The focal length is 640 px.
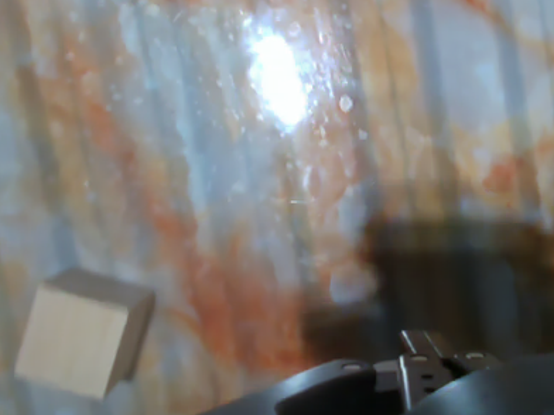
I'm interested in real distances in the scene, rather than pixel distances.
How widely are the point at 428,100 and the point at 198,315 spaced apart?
185mm

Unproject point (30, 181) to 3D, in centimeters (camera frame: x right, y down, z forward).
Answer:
(-14.3, -1.5, 38.2)

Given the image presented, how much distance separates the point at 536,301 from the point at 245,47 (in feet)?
0.742

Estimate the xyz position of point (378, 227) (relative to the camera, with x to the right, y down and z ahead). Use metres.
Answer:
(0.059, 0.012, 0.372)

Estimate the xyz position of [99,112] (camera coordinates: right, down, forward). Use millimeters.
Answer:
(-102, -55, 376)

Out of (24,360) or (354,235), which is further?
(354,235)

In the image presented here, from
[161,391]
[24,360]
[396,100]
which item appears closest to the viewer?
[24,360]

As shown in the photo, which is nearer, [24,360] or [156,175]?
[24,360]

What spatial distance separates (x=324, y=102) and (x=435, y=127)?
6.6cm

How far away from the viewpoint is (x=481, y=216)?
36.8 cm

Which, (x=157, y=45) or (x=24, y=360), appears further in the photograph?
(x=157, y=45)

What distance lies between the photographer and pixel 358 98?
1.198 feet

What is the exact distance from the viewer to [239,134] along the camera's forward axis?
0.372m

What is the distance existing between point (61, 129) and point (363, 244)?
7.39 inches

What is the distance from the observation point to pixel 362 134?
14.46 inches

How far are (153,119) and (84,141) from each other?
4.2cm

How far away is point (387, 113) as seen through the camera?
365mm

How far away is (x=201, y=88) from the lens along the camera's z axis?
14.59 inches

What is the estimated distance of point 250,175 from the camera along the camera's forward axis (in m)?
0.374

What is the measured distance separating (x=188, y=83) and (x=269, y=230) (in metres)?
0.097

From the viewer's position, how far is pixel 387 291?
37.6cm

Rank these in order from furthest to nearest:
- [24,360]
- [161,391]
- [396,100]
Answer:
[161,391], [396,100], [24,360]

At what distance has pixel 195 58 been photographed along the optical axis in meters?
0.369
